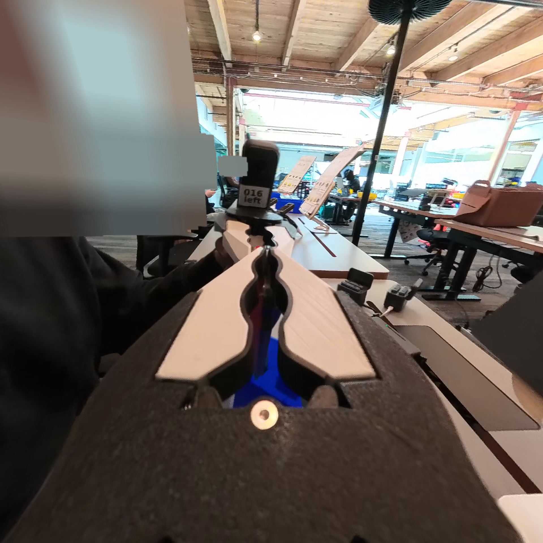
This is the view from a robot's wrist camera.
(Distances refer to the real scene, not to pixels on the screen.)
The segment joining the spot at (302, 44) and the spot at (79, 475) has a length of 21 feet.
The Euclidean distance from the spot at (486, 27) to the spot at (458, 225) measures 15 feet.
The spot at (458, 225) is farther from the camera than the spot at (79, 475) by 6 feet.
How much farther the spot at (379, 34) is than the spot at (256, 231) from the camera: 12 feet.
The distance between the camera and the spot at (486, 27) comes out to 12 feet.
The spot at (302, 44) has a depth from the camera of 15 feet.
